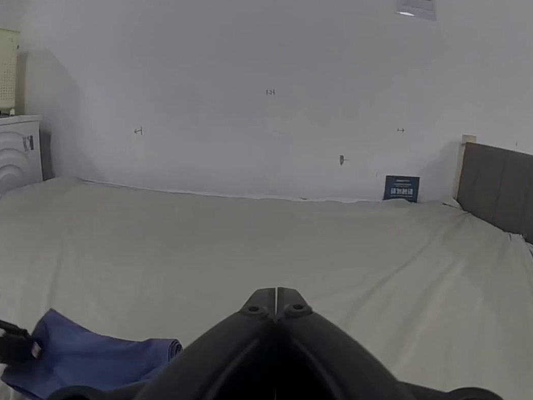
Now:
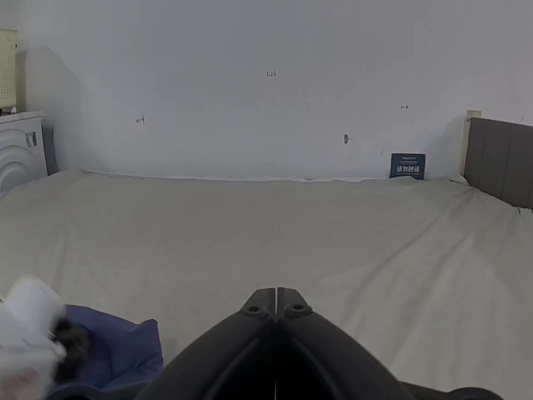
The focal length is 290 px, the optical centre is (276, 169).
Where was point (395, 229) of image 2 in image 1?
[388, 251]
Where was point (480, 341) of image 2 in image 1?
[468, 363]
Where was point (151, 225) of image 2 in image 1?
[147, 238]
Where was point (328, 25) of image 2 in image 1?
[329, 47]
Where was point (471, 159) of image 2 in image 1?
[465, 184]
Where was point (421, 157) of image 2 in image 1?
[415, 180]
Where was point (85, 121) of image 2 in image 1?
[83, 128]
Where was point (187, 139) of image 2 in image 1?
[184, 152]
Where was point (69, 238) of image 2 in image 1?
[64, 247]
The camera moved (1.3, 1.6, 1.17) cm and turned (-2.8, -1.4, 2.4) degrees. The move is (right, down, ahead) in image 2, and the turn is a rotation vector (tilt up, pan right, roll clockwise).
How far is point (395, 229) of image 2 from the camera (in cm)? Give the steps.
Match in image 1: (388, 251)
Lens distortion: too large to triangulate
Estimated depth ≈ 74.0 cm
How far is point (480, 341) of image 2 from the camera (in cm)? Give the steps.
Match in image 1: (468, 363)
Lens distortion: too large to triangulate
Estimated depth ≈ 33.5 cm
